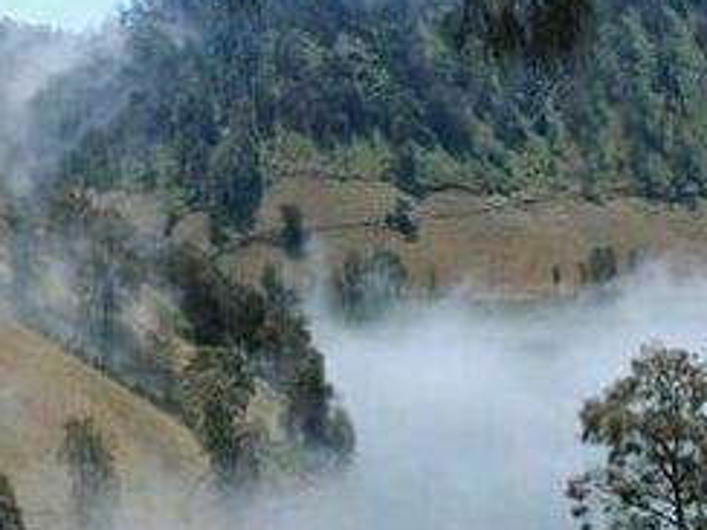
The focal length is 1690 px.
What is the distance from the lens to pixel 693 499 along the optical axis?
121 ft

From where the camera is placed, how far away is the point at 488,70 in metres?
7.46

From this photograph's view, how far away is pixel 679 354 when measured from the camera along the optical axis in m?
36.9

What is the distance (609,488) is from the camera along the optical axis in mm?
36838

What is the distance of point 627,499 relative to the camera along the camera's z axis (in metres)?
36.9

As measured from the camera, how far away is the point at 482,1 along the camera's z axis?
24.1 ft

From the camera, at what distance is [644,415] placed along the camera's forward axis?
36.2 meters
